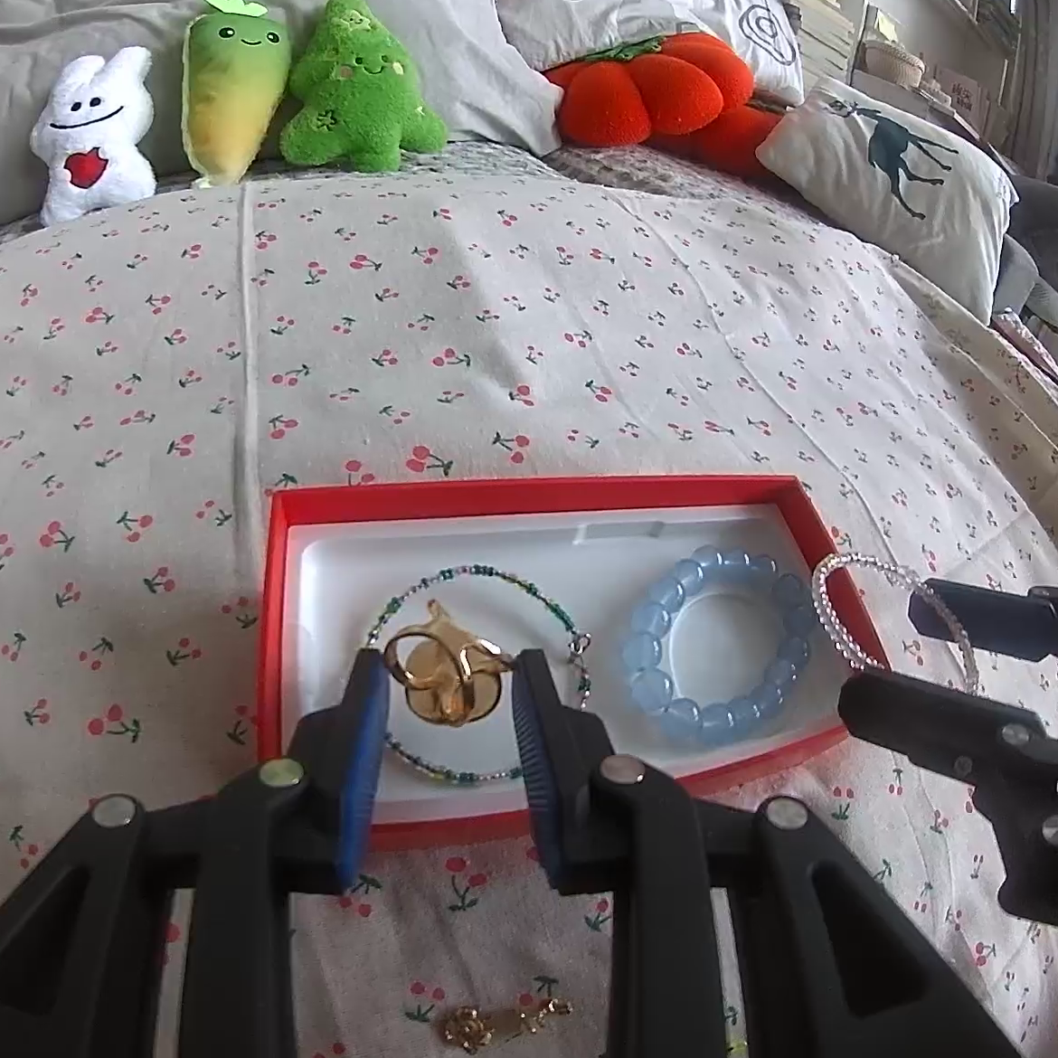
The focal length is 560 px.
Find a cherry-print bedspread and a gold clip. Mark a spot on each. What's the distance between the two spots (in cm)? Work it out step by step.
Cherry-print bedspread: pixel (6, 495), depth ≈ 19.2 cm
Gold clip: pixel (453, 671), depth ≈ 12.1 cm
Difference across the image ≈ 20.4 cm
Depth difference = 19.2 - 12.1 = 7.1 cm
Straight-line distance = sqrt(difference across the image^2 + depth difference^2) = sqrt(20.4^2 + 7.1^2) = 21.6 cm
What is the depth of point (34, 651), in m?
0.158
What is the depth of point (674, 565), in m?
0.166
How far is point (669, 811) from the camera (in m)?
0.066
